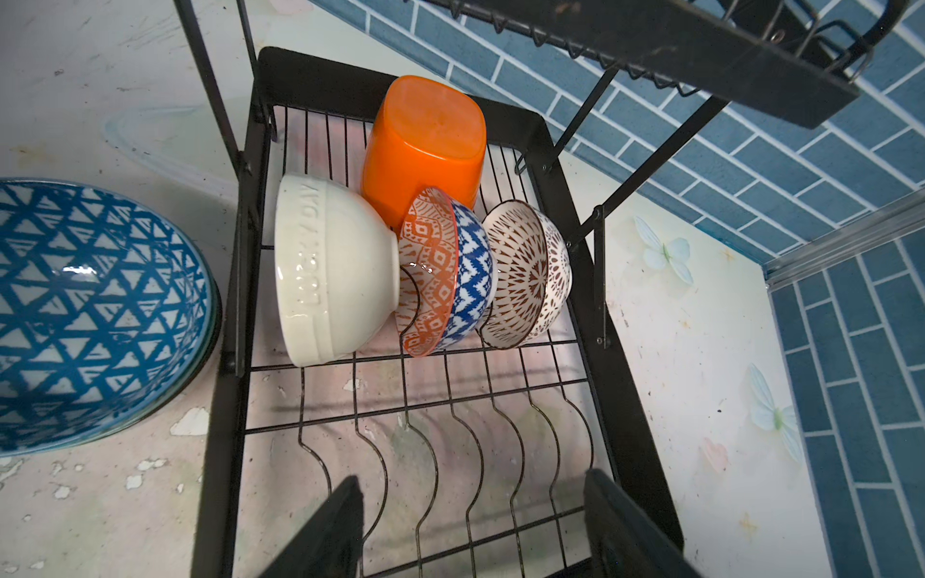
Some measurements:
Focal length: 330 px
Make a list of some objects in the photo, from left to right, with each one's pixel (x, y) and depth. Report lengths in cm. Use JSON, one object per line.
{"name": "cream ceramic bowl", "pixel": [337, 267], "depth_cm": 16.9}
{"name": "orange plastic cup", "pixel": [426, 133], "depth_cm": 24.5}
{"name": "orange patterned bowl", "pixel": [428, 244], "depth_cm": 22.6}
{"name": "blue patterned bowl", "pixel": [476, 278], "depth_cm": 20.5}
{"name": "brown patterned white bowl", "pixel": [530, 255], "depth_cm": 25.3}
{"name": "black metal dish rack", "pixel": [770, 57], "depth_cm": 11.5}

